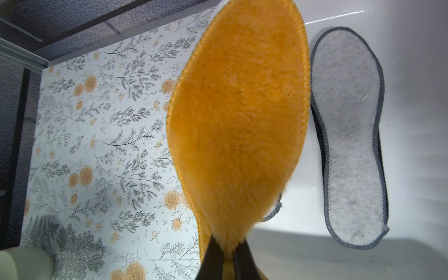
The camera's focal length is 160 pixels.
depth of the grey insole at <348, 136>
Answer in centimeters. Number only.
19.3
Give me the range from the camera to the held orange insole at <237, 109>. Answer in centimeters. Number only.
8.3
Taking depth into account, what's the distance between the grey insole at <348, 136> and the held orange insole at <237, 109> in centimeters? Number only.
18.3
How long is the grey insole at <348, 136> in actual size in centimeters? Number only.
26.0
